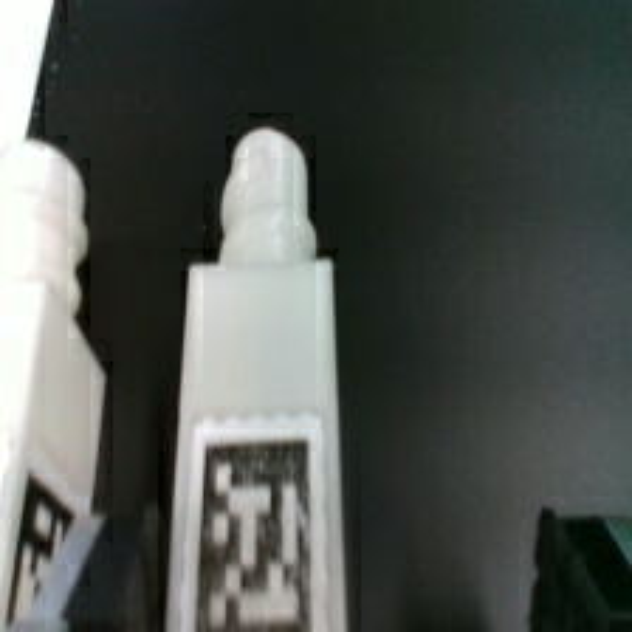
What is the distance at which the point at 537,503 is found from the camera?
111 mm

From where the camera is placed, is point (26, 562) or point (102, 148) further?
point (102, 148)

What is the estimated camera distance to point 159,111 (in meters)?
0.14

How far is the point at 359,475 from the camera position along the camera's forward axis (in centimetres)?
11.2

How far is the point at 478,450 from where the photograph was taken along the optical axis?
4.51 inches

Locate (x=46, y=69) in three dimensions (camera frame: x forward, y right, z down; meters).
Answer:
(0.146, -0.089, -0.044)

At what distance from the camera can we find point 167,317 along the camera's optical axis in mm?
123

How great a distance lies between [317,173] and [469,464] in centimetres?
6.5

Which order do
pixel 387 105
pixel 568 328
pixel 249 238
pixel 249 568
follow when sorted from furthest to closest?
pixel 387 105
pixel 568 328
pixel 249 238
pixel 249 568

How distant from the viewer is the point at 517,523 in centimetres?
11.0

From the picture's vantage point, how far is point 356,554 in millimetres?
107

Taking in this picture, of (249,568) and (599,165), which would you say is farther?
(599,165)

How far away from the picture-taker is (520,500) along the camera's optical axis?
11.1cm

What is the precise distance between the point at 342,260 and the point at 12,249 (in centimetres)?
8.1

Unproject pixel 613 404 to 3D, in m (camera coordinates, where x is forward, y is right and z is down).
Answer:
(0.118, 0.078, 0.014)

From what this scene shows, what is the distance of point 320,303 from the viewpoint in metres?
0.09

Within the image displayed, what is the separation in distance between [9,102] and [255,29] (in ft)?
0.26

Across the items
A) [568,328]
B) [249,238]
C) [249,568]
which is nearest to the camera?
[249,568]

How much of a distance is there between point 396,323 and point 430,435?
20mm

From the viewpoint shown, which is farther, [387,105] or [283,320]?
[387,105]

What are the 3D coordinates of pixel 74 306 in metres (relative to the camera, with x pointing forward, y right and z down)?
(0.107, -0.059, -0.001)

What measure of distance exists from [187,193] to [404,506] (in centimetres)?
8.1

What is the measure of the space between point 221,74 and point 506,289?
9.7 cm
